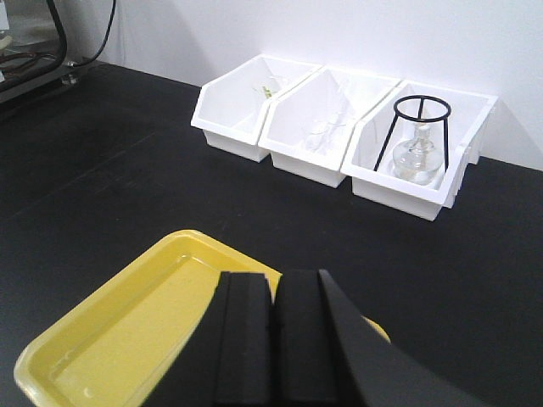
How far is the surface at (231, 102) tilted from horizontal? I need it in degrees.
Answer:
80
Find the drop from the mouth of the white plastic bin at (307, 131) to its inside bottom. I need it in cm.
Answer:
10.4
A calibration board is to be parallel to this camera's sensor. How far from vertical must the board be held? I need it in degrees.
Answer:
39
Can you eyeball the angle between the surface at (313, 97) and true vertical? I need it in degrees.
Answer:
8
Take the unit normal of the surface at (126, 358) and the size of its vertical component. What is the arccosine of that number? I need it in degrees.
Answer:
1
